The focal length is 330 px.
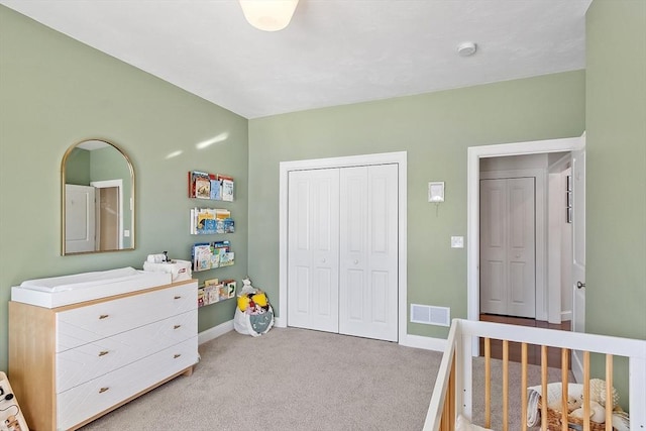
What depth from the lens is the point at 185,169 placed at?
10.6ft

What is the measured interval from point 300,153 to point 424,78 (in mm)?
1563

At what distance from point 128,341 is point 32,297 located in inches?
23.8

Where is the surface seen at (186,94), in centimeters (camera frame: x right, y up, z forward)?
(-133, 118, 323)

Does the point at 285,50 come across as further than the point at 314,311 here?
No

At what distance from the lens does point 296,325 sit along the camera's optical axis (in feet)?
12.8

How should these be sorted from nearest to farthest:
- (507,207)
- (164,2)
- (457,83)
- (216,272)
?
(164,2)
(457,83)
(216,272)
(507,207)

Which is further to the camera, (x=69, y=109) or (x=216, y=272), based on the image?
(x=216, y=272)

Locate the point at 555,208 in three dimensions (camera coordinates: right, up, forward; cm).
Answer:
(294, 9, 420)

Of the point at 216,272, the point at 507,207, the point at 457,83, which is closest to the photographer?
the point at 457,83

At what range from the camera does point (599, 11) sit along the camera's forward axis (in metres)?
1.80

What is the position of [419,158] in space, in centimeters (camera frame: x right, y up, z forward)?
(96, 57, 332)

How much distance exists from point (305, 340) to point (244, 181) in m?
1.98

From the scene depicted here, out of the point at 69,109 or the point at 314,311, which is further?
the point at 314,311

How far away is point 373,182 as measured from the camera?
3527 millimetres

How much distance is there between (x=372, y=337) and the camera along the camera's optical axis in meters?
3.52

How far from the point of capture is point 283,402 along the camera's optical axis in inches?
91.8

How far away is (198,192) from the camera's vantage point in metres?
3.31

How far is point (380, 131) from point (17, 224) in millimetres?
3019

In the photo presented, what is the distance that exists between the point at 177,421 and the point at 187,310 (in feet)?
2.61

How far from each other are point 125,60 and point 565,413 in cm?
357

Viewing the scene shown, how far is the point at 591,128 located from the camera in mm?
1934

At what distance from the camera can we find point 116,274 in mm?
2496
